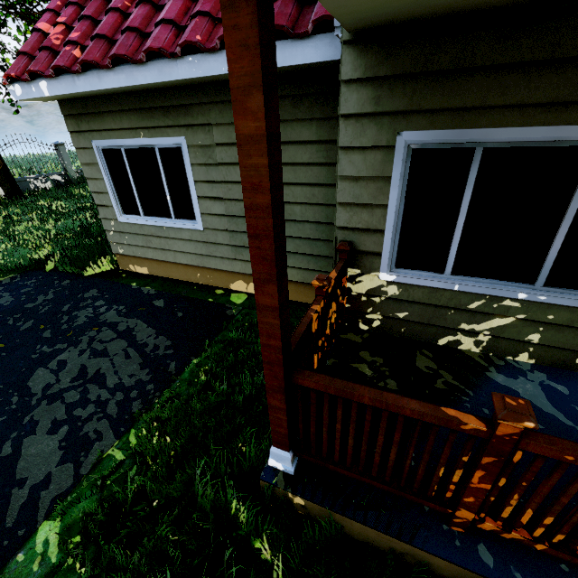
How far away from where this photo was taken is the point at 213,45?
301 centimetres

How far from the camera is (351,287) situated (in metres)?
3.30

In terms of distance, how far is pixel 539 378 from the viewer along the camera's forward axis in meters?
2.74

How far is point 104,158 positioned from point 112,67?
1806 millimetres

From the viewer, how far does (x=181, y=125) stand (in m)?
4.15

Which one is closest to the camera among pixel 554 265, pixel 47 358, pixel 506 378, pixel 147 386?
pixel 554 265

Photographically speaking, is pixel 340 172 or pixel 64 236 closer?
pixel 340 172

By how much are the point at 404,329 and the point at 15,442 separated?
416cm

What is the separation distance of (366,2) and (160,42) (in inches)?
105

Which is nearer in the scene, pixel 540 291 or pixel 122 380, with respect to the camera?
pixel 540 291

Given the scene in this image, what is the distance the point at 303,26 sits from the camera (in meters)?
2.68

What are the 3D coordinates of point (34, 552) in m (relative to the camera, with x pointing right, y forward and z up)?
(-1.86, 2.11, -1.92)

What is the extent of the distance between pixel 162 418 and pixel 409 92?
12.0 ft

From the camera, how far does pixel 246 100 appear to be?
3.36 feet

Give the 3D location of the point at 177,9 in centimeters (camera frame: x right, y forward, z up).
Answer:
(-129, 334, 323)

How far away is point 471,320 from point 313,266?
7.15 ft

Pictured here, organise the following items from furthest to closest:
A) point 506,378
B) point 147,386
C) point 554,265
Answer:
point 147,386
point 506,378
point 554,265

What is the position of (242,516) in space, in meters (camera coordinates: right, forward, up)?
(-0.33, 2.07, -1.62)

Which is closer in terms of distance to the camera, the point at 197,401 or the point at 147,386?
the point at 197,401

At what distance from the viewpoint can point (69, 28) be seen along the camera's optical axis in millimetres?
4215

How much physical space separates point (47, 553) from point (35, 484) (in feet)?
2.07

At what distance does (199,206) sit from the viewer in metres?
4.70

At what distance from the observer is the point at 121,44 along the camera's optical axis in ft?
11.3
